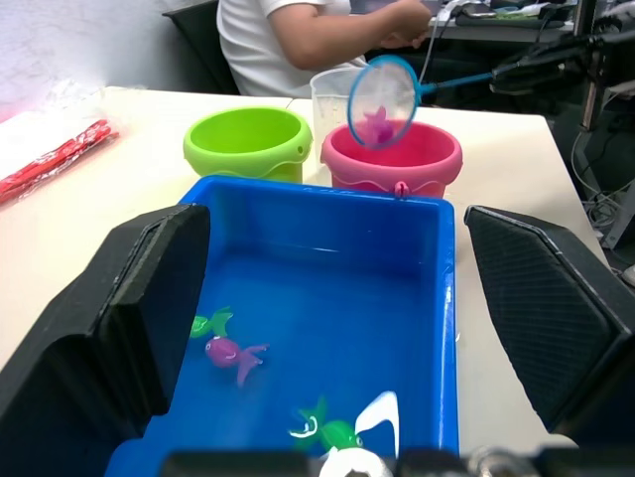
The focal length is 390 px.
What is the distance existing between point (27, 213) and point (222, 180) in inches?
11.22

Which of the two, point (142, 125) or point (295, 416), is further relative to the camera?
point (142, 125)

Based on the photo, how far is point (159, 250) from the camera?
2.57 inches

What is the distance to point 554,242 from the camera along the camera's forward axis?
0.07 meters

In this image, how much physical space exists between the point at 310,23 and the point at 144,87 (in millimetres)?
364

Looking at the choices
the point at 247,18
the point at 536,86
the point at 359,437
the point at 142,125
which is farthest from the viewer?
the point at 247,18

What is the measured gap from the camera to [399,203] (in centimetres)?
27.2

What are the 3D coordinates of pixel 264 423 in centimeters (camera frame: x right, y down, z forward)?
(-2.6, 10.3, 20.7)

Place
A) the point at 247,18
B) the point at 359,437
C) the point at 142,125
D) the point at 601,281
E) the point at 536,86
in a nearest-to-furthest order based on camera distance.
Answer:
the point at 601,281 < the point at 359,437 < the point at 536,86 < the point at 142,125 < the point at 247,18

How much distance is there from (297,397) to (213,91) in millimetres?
755

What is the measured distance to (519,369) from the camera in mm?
75

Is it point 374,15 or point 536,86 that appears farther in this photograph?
point 374,15

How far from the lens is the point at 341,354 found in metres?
0.24

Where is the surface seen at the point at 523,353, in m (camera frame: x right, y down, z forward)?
(0.041, 0.023, 0.073)

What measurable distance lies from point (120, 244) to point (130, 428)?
0.03 meters

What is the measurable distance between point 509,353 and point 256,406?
0.559ft

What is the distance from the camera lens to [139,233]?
0.07 metres

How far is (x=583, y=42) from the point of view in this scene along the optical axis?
0.24 m

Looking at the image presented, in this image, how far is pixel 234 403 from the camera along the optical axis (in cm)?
21.6

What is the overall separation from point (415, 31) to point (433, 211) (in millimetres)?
606

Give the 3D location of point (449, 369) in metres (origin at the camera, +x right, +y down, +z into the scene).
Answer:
(0.063, 0.062, 0.174)

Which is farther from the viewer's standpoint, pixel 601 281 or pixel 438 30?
pixel 438 30

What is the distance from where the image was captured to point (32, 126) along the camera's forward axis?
0.55 m
